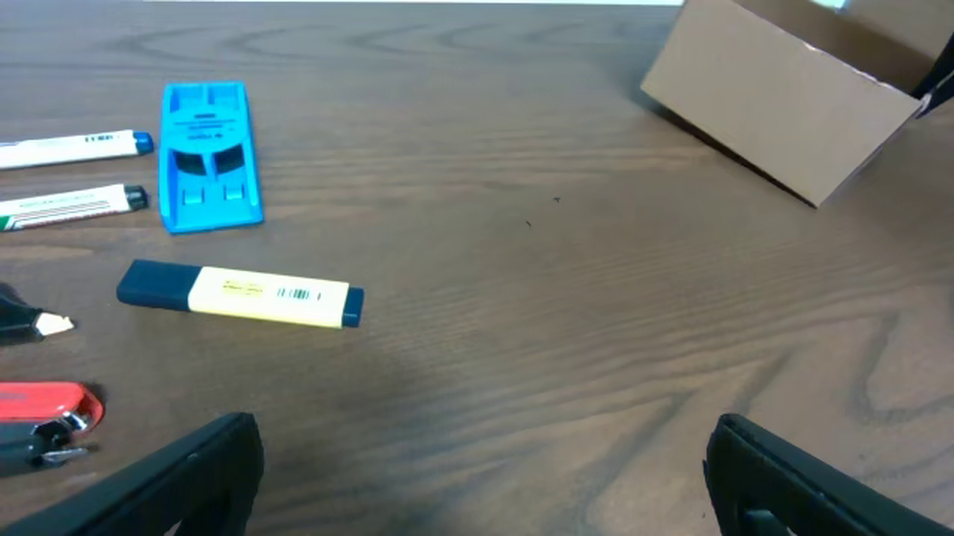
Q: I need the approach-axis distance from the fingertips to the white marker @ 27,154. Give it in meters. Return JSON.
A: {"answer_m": 0.219}
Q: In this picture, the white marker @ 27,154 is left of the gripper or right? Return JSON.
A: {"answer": "left"}
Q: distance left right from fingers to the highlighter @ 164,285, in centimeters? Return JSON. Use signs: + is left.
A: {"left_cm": 15.5}
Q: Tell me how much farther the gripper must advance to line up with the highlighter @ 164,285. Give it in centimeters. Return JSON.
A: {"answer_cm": 13.7}
